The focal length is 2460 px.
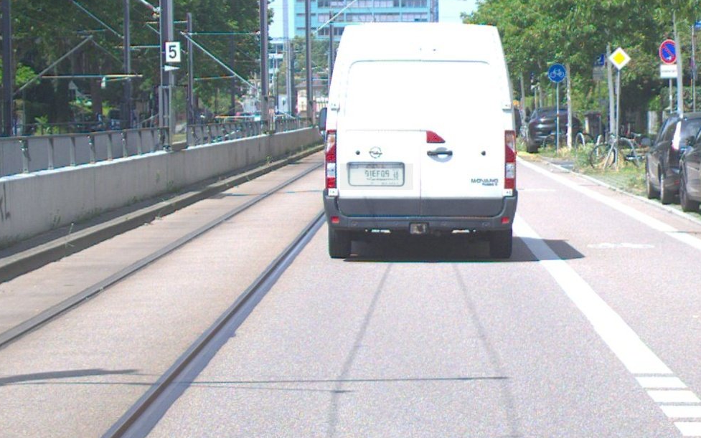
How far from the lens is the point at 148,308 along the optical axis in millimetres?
20380

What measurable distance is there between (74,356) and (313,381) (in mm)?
2267

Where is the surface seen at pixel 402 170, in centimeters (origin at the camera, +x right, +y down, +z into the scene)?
(53, -50, 2503)

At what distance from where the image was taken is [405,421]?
41.8ft

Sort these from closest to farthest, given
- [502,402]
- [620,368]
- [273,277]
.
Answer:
[502,402]
[620,368]
[273,277]

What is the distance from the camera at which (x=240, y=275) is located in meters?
24.2

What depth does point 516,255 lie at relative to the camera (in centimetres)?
2560

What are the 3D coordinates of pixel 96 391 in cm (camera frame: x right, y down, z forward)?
(-144, 97, 1404)

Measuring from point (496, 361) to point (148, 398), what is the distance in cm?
293

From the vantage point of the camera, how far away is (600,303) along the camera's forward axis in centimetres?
2033

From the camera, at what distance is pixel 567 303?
2034 centimetres

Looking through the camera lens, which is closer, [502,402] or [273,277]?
[502,402]

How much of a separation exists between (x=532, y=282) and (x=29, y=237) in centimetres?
635

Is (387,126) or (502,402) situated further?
(387,126)

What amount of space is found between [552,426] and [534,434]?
1.25 feet

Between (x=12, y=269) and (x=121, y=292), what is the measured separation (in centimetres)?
175

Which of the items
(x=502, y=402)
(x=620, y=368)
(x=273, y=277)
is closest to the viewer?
(x=502, y=402)

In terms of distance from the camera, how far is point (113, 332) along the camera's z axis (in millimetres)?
18000

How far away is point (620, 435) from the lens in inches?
481

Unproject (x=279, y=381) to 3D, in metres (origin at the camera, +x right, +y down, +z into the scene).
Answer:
(-0.42, 0.96, 14.67)

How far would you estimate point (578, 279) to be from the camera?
2352 cm

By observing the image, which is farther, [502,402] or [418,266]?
[418,266]

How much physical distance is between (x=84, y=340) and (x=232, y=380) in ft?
9.88
